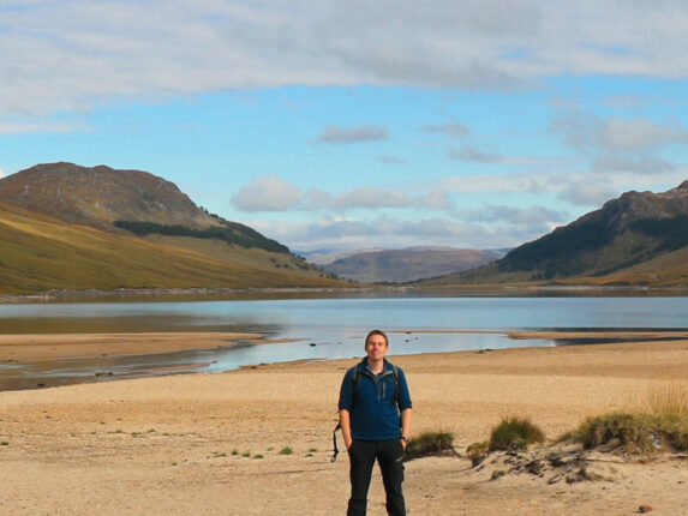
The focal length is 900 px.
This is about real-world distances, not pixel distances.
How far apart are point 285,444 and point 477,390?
14.1m

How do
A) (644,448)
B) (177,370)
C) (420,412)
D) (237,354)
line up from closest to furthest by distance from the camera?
1. (644,448)
2. (420,412)
3. (177,370)
4. (237,354)

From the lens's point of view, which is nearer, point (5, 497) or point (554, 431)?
point (5, 497)

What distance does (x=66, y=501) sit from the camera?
1788 centimetres

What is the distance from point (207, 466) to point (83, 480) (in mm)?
2884

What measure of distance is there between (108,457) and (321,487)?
7743 millimetres

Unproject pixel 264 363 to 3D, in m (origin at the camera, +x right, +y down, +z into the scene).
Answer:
(-5.21, 6.93, 59.35)

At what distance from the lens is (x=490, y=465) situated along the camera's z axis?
1797cm

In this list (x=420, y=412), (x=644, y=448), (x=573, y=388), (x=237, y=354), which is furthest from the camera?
(x=237, y=354)

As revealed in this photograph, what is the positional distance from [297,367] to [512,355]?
14881 mm

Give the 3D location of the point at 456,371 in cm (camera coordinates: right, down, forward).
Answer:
(610, 613, 4819)

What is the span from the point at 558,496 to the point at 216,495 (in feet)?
22.2

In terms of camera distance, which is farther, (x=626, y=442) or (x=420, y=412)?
(x=420, y=412)

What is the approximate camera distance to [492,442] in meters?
19.0

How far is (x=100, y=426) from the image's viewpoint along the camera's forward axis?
29324 millimetres

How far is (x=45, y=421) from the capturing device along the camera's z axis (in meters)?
30.7

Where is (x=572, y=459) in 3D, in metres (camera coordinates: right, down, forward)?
(4.29, 3.78, 16.69)

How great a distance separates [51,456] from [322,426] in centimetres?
814

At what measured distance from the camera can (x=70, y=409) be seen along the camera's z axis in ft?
111

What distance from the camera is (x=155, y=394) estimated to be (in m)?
38.4

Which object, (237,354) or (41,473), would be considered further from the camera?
(237,354)

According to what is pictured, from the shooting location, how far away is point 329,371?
48.6 meters

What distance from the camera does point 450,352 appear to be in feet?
217
